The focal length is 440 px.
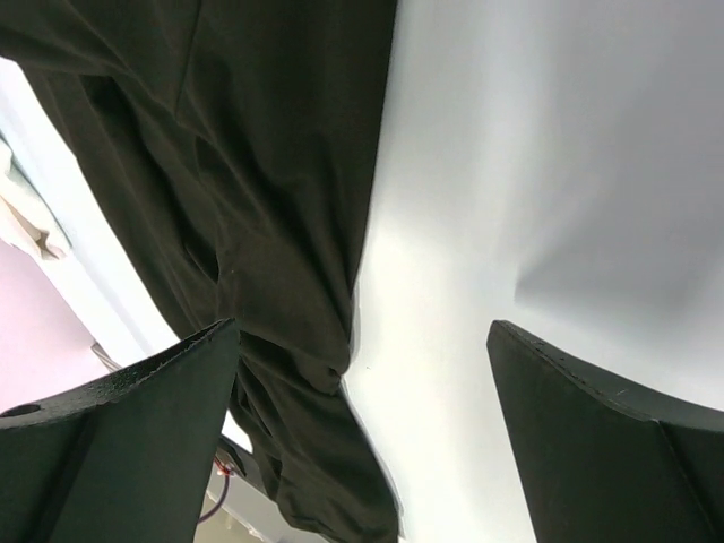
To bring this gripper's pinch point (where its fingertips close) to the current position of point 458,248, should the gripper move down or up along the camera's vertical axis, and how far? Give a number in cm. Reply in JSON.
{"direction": "up", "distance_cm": 2.7}

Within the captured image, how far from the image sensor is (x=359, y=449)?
30.8 cm

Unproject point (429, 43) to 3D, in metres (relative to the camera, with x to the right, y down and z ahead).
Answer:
(0.018, -0.066, 0.126)

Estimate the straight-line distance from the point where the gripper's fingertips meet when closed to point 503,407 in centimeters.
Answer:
5.1

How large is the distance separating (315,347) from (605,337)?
135mm

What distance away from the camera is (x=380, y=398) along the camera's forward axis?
10.60 inches

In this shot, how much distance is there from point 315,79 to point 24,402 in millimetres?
873

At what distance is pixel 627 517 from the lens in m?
0.072

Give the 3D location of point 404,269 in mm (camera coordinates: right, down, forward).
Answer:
(16, -2, 189)

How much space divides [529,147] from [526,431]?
79mm

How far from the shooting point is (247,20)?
0.137 meters

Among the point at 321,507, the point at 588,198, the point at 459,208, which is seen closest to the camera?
the point at 588,198

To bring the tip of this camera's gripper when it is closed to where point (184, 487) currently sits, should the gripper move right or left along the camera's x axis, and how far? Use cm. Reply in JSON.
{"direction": "left", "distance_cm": 4.2}

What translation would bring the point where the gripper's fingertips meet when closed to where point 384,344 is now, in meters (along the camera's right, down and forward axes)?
(0.010, 0.020, 0.083)

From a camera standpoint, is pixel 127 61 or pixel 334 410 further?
pixel 334 410

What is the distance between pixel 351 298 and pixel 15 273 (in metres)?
0.722

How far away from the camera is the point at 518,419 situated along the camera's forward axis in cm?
12.1

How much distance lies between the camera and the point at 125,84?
0.214 meters

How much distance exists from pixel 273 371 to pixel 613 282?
0.618 feet

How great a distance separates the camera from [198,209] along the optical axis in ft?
0.814

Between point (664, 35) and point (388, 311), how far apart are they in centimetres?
14.7

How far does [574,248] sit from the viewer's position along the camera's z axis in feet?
0.451

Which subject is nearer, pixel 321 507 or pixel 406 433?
pixel 406 433

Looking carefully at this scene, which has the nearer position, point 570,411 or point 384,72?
point 570,411

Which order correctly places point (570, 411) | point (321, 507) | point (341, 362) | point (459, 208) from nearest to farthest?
point (570, 411), point (459, 208), point (341, 362), point (321, 507)

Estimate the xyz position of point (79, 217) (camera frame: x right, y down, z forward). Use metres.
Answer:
(-0.267, -0.053, 0.407)

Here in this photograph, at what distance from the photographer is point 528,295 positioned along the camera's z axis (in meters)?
0.159
